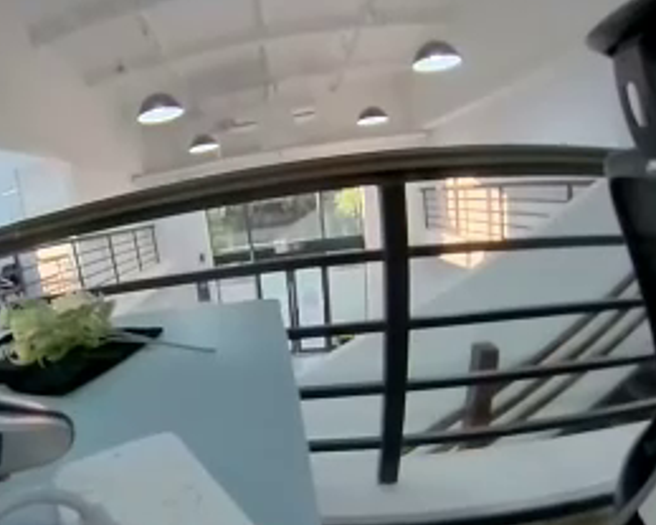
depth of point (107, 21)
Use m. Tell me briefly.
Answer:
It's about 3.88 m away.
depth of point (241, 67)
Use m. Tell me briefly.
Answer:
It's about 6.14 m away.
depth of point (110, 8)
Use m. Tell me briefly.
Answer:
It's about 3.71 m away.
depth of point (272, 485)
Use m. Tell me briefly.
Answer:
It's about 0.23 m away.
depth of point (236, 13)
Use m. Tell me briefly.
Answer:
It's about 4.86 m away.
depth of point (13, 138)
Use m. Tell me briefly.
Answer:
It's about 3.35 m away.
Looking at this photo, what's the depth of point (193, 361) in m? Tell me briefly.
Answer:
Looks like 0.44 m.
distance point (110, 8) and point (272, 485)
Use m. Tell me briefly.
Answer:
My estimate is 5.24 m.
